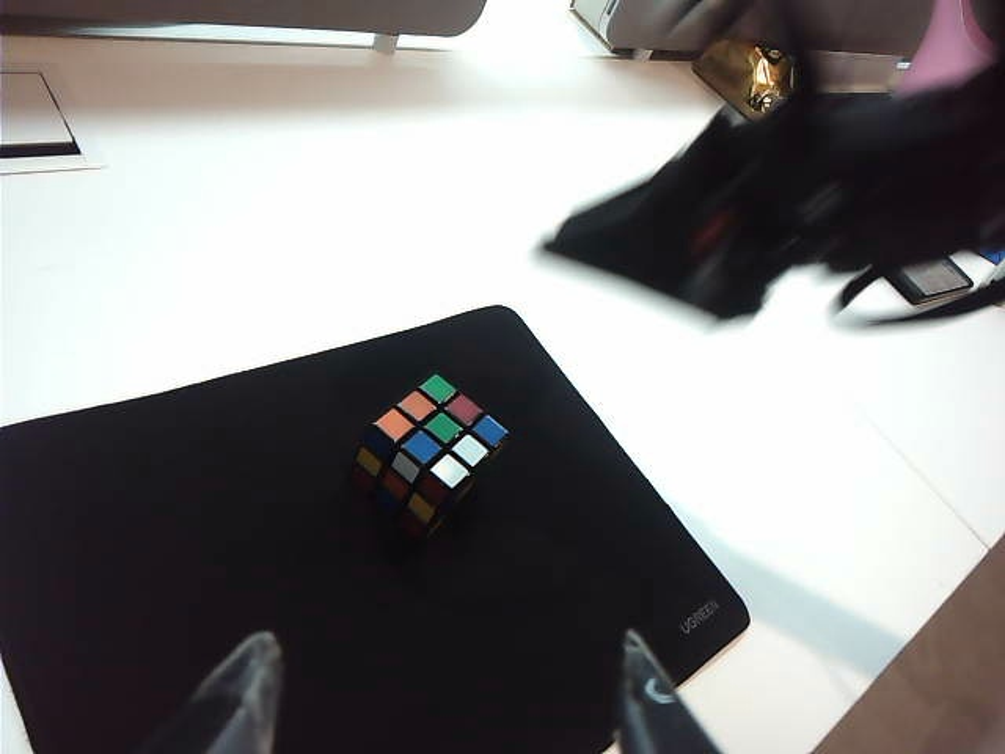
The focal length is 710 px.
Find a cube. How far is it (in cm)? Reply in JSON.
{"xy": [420, 454], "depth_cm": 37.1}
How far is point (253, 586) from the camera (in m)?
0.355
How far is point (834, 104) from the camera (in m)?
0.251
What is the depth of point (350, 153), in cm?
60.9
